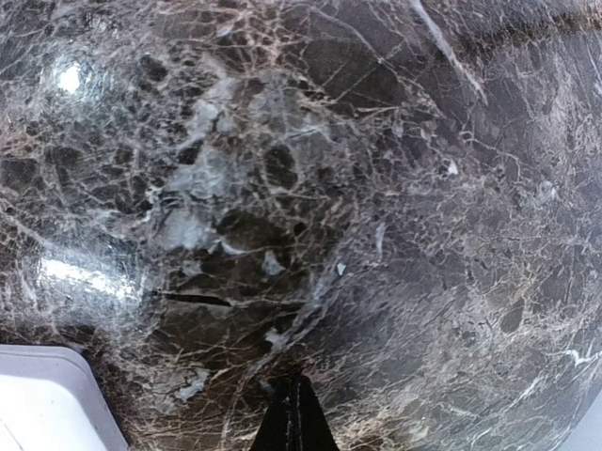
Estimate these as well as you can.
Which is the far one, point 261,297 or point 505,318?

For point 261,297 versus point 505,318, the deeper object is point 505,318.

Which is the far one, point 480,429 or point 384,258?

Out of point 480,429 and point 384,258, the one further from the camera is point 480,429.

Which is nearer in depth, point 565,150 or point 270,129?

Of point 565,150 and point 270,129, the one in front from the camera's view is point 270,129.

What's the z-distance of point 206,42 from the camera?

The camera is separated from point 206,42 by 0.065 metres.

